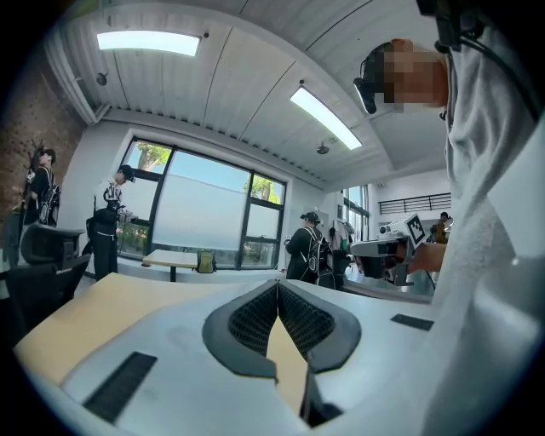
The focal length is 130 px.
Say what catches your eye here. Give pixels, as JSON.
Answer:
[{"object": "windows", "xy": [262, 222]}]

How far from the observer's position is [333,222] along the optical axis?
3.608 metres

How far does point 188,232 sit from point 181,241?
21.6 centimetres

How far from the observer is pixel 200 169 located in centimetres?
225.5

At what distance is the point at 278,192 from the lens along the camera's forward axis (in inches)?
126.60

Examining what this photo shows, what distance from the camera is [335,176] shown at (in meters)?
3.152

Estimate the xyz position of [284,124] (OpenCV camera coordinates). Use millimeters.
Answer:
(148, -1485, 1777)

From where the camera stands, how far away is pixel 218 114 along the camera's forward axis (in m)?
1.611

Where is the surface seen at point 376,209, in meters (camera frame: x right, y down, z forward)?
(5.619, -0.496, 6.046)

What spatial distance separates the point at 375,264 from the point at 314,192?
3.434 metres

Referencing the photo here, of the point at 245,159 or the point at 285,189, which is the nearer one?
the point at 245,159

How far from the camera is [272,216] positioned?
3033mm

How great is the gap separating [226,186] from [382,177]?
3.343 m

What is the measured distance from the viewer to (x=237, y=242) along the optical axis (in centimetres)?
260.5

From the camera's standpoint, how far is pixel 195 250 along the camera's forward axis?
216.3cm

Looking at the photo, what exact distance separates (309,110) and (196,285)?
1914 mm

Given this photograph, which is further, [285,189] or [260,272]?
[285,189]
